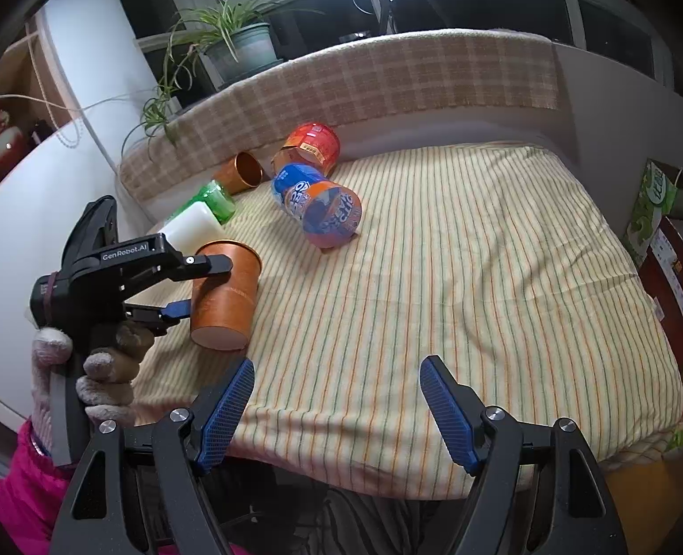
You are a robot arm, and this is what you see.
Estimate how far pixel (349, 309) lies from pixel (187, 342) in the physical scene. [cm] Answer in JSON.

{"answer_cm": 17.9}

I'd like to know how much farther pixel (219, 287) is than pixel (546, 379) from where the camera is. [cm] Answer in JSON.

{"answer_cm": 7.3}

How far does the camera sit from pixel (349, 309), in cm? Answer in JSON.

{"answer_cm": 22.2}

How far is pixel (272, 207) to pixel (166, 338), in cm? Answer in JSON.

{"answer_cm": 23.2}

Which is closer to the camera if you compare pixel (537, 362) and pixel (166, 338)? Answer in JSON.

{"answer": "pixel (537, 362)"}

